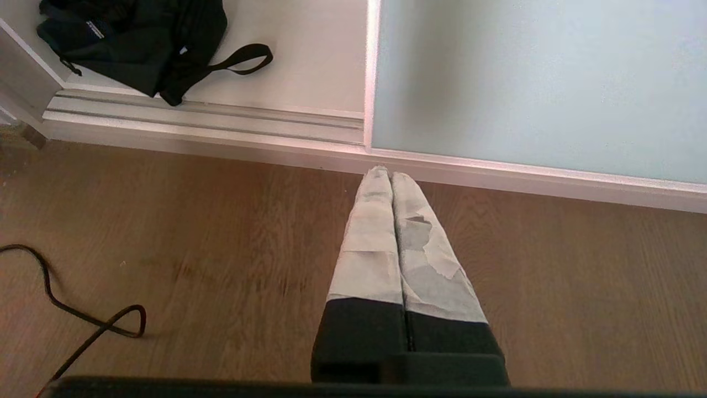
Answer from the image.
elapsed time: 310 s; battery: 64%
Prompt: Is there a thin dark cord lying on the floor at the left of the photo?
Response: Yes, a thin dark cord lies looped on the floor at the left.

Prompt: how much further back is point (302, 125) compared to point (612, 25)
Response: 0.326 m.

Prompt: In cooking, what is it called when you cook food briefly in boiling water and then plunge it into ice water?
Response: Blanching

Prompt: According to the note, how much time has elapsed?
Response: The elapsed time is 310 s.

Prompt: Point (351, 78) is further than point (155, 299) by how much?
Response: 0.133 m.

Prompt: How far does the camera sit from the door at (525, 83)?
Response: 0.519 m.

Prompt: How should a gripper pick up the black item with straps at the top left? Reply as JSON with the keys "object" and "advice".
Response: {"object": "black bag", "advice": "Grip it by a strap, close firmly and lift slowly, as the soft fabric can sag and shift."}

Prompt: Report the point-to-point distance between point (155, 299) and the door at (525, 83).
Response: 0.740 m.

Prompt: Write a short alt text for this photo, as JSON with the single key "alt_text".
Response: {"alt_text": "Downward view of a gripper with pale, taped fingers over a brown wood-grain floor, beside a white-framed closet with a black bag inside."}

